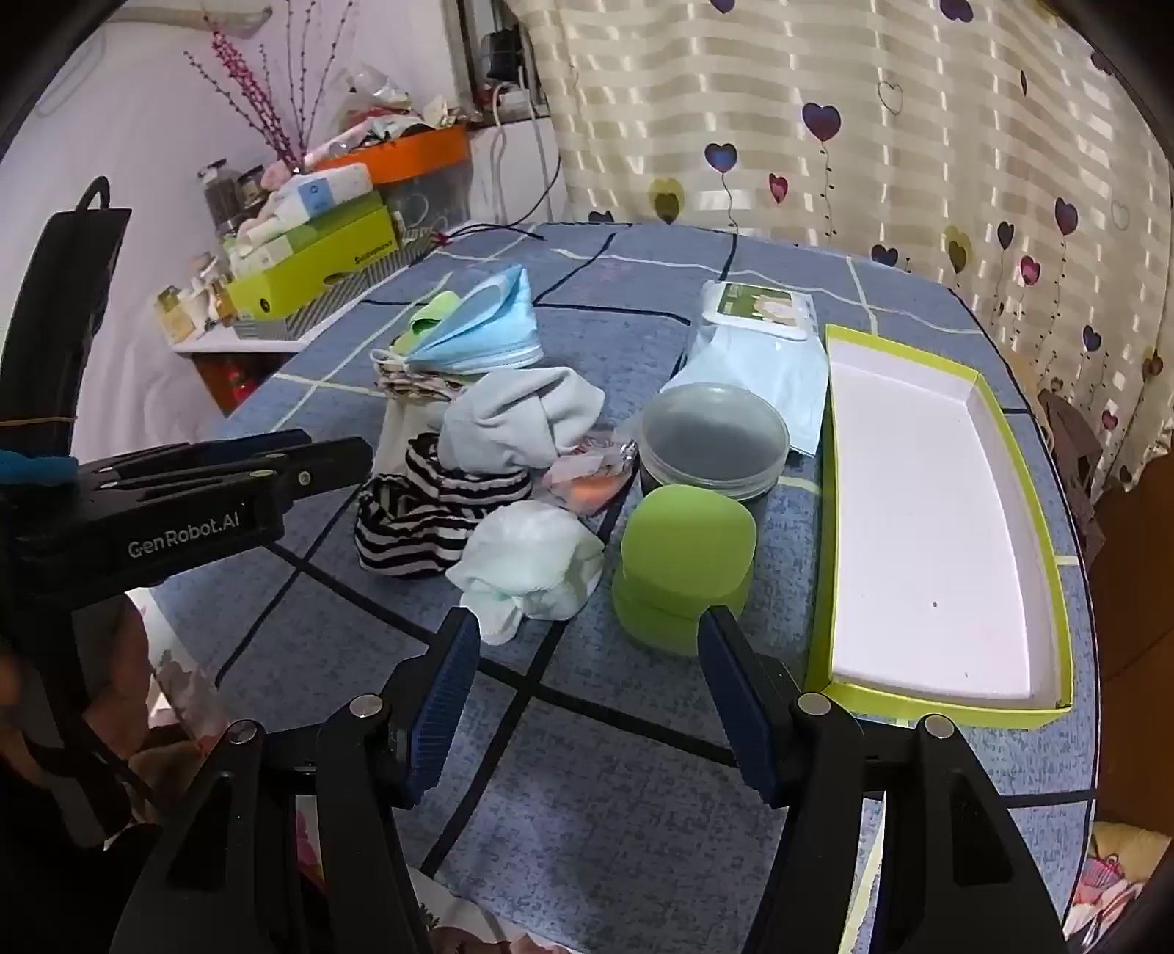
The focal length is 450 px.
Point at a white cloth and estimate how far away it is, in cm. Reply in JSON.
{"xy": [529, 566], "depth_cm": 17.9}
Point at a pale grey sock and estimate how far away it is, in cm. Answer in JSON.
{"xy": [514, 426], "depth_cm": 20.3}
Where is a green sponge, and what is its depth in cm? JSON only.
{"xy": [687, 573], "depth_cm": 15.1}
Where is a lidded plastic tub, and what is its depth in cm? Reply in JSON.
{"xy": [712, 441], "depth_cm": 19.6}
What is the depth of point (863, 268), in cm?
46.9
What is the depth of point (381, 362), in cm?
25.6
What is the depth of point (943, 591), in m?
0.184
